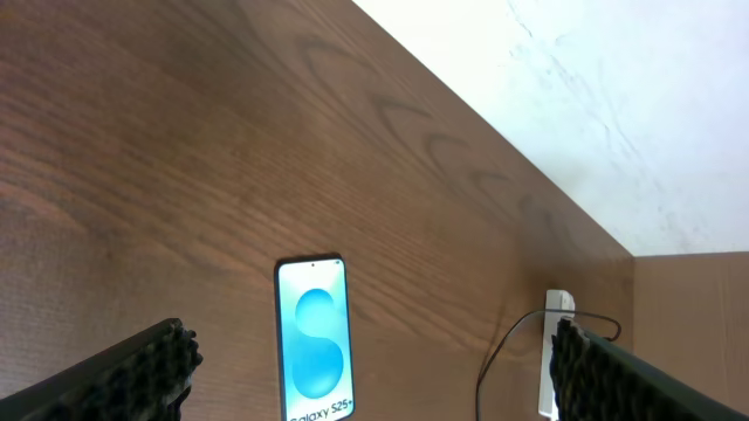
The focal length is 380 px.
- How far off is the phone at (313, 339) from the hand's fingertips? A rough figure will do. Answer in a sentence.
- I'd put it at 284 millimetres.
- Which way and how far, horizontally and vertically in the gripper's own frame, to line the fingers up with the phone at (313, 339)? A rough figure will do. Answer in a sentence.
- You'd move 61 millimetres to the left and 195 millimetres down.
